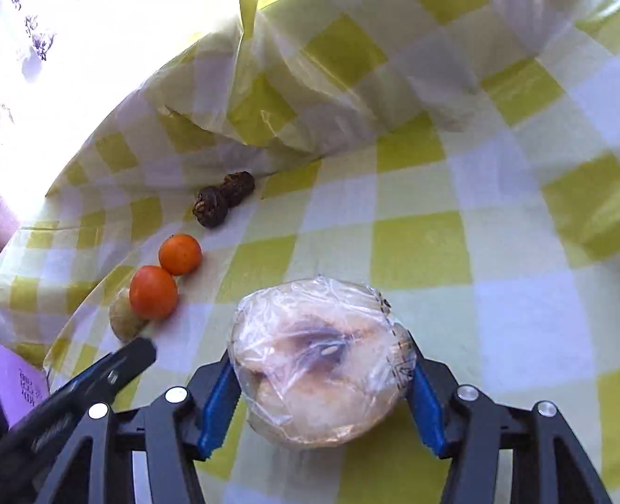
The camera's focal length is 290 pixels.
distance from camera to the spot at pixel (224,68)?
21.7cm or so.
How far from the spot at pixel (509,121) is the spot at pixel (224,68)?
Estimated: 23.9cm.
How much farther away does the spot at pixel (371,169) sit than the spot at pixel (357,385)?
14.8cm more distance.
what depth is the spot at pixel (247,53) at
Somewhere near 18.9cm.
Give the depth of the spot at pixel (473,116) relative to the camera.
18.5cm from the camera.
